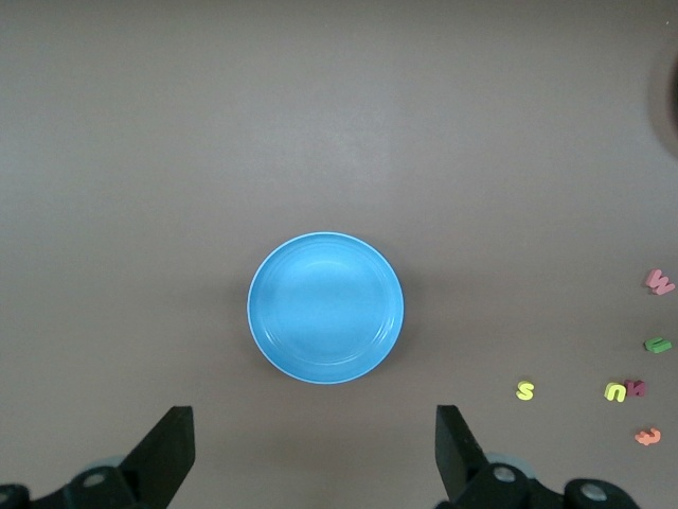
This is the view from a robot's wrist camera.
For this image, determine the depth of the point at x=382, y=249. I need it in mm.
535 mm.
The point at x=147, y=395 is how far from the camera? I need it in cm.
55.6 cm.
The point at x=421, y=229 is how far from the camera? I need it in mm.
532 mm.
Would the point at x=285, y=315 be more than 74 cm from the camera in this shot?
Nope.
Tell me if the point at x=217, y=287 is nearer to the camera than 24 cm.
Nope.
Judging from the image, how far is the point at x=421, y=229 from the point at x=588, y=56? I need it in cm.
29.8 cm.
